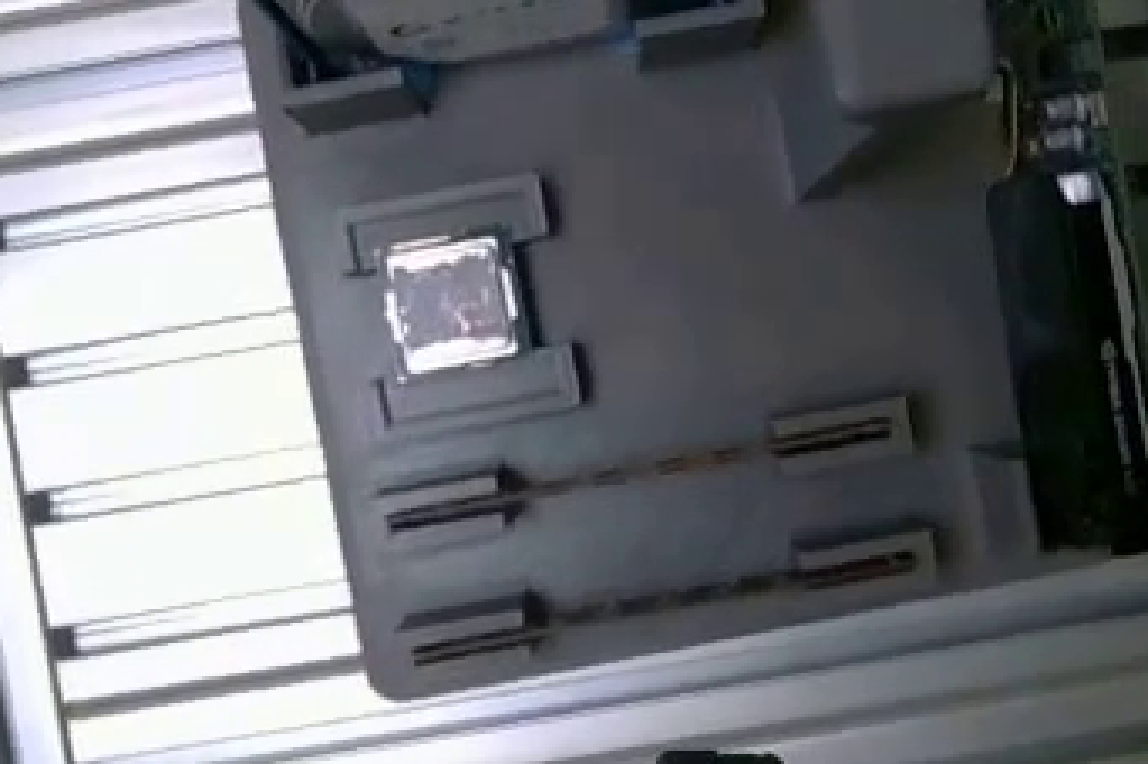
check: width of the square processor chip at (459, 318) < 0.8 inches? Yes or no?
No

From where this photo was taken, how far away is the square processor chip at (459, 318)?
Around 14 inches

